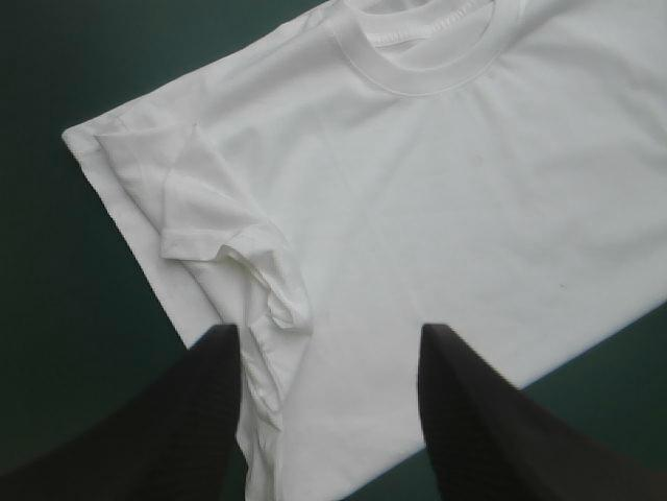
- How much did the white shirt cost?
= Can't tell from the photo.
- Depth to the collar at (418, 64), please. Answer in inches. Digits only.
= 15.8
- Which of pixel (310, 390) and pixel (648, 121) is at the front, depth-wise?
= pixel (310, 390)
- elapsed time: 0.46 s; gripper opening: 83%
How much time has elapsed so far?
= The elapsed time is 0.46 s.
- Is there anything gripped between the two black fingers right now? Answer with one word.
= No
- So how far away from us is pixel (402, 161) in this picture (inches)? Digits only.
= 15.2
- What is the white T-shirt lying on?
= The white T-shirt is lying on a dark green surface.
